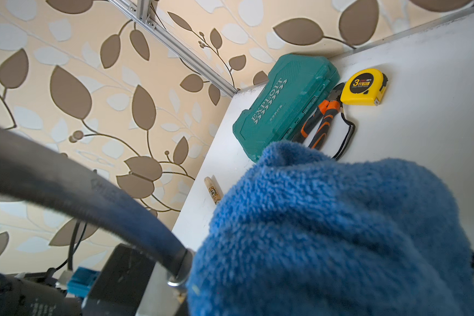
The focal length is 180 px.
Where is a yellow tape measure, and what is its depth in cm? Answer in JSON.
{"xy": [364, 89], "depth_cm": 29.1}
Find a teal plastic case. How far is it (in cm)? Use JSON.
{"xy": [302, 76], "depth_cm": 37.7}
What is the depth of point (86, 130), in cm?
62.2
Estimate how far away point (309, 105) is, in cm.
36.4
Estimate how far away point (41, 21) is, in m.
0.548
